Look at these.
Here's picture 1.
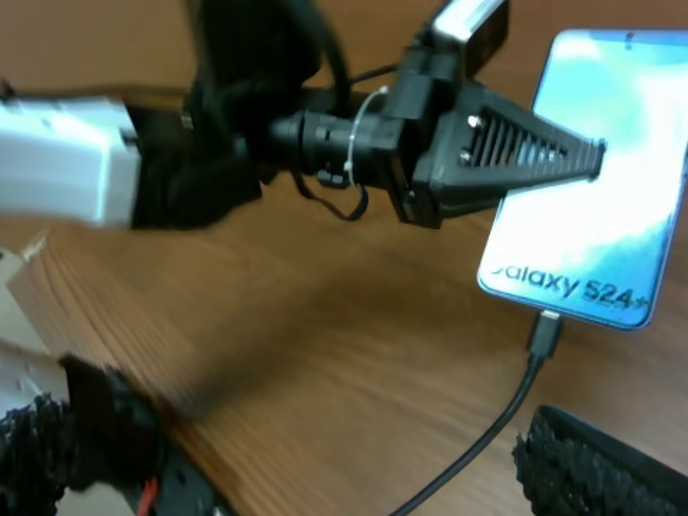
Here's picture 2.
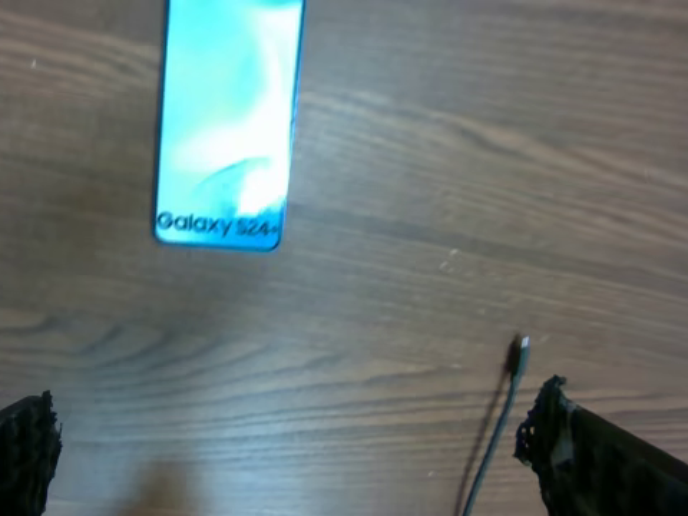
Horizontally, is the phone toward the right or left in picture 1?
right

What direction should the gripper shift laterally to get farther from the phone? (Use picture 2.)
right

